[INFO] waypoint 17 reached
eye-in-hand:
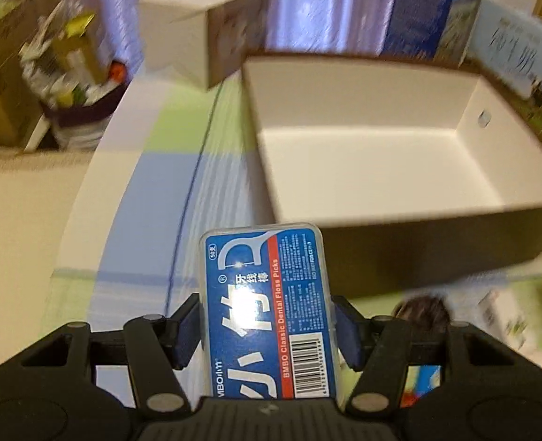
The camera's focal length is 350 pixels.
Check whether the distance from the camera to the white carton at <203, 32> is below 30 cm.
no
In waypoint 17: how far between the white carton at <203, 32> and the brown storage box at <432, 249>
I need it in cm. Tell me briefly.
About 39.4 cm apart.
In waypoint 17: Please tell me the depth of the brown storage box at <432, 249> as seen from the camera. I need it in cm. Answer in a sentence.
It's roughly 25.9 cm from the lens.
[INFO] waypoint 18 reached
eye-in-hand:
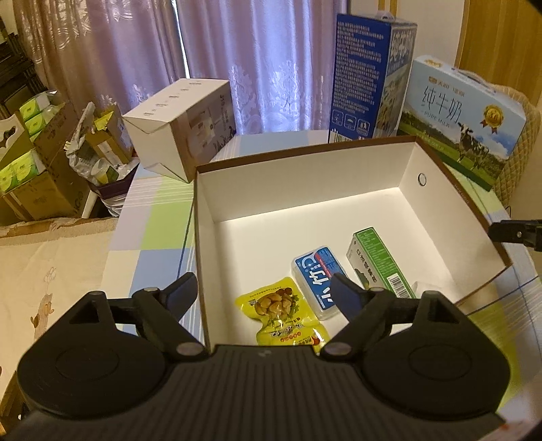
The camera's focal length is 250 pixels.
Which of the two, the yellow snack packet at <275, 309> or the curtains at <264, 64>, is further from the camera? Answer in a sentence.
The curtains are the more distant one.
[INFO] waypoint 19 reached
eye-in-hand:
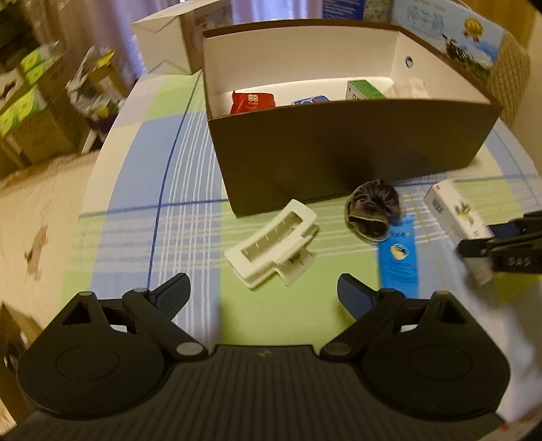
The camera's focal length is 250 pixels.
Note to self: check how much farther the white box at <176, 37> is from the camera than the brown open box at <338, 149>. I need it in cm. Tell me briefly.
16.1 cm.
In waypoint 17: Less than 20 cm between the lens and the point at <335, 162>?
no
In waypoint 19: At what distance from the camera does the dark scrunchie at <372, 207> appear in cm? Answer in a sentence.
I'd say 21.0 cm.
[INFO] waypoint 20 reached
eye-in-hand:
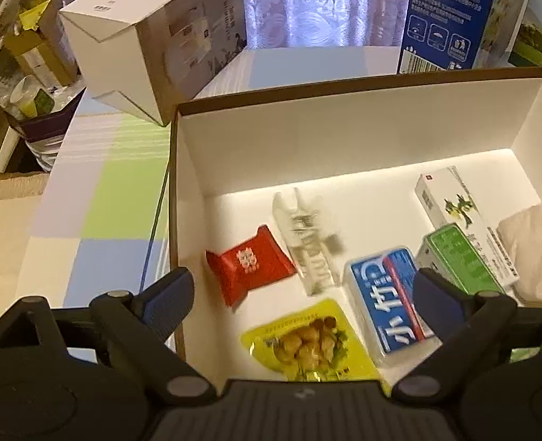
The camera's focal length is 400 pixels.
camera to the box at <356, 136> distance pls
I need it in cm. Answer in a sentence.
I'd say 33.2 cm.
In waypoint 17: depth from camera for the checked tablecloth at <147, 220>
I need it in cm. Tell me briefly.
Somewhere near 35.0 cm.
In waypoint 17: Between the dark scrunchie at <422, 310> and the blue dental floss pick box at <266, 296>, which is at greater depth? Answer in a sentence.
The dark scrunchie lies farther out.
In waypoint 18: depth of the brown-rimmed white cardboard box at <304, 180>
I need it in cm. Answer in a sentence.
It's about 36.3 cm away.
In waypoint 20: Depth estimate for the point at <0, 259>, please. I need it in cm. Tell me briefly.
Approximately 66.0 cm.
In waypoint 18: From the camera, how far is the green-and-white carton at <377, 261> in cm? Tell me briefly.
27.6 cm from the camera.
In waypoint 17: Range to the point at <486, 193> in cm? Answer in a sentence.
It's about 41.7 cm away.
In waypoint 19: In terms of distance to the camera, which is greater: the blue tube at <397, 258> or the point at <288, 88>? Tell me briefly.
The point at <288, 88>.
